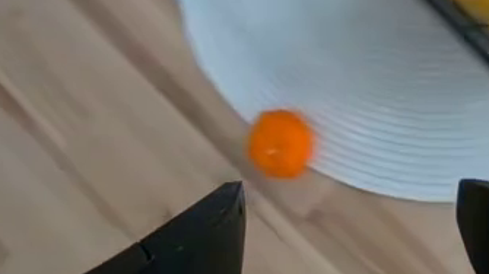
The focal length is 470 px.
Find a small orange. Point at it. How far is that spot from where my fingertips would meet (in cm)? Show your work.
Where the fingertips would meet: at (355, 200), depth ≈ 10.9 cm
Small orange: at (282, 133), depth ≈ 28.6 cm
Ahead = object depth - fingertip depth = 28.6 - 10.9 = 17.7 cm
Right of the fingertips ≈ -2.7 cm
Down from the fingertips ≈ -1.0 cm
Total distance = √(ahead² + right² + down²) = √(17.7² + (-2.7)² + (-1.0)²) = 17.9 cm
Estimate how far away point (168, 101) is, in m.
0.335
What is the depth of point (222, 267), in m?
0.085
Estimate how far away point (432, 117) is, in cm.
29.3
